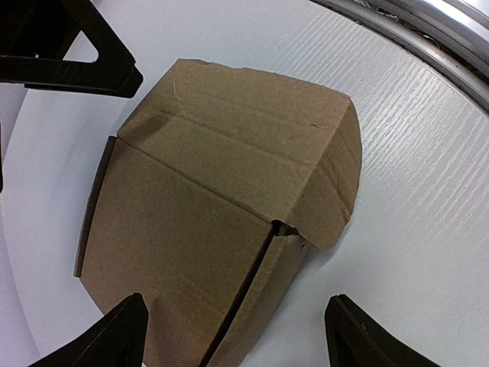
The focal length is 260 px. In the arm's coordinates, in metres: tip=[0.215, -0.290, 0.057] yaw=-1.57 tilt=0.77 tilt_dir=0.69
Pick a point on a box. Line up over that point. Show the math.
Box: at (229, 199)
Going straight down, the gripper lands at: (236, 313)
Error right in the image ≈ 0.001 m
Error up in the image ≈ 0.045 m
Image right, in the arm's axes = (cos(yaw), sin(yaw)) = (cos(-1.57), sin(-1.57)) = (0.001, -1.000)
Image up, in the arm's axes = (-sin(yaw), cos(yaw)) = (1.000, 0.001)
Move = error right × image right + error up × image up = 0.001 × (0.001, -1.000) + 0.045 × (1.000, 0.001) = (0.045, -0.001) m
New position = tip + move = (0.215, -0.290) + (0.045, -0.001) = (0.260, -0.291) m
Length of the move = √(0.045² + (-0.001)²) = 0.045 m
Lined up before the move (within 0.02 m)? 0.045 ≥ 0.02, so no
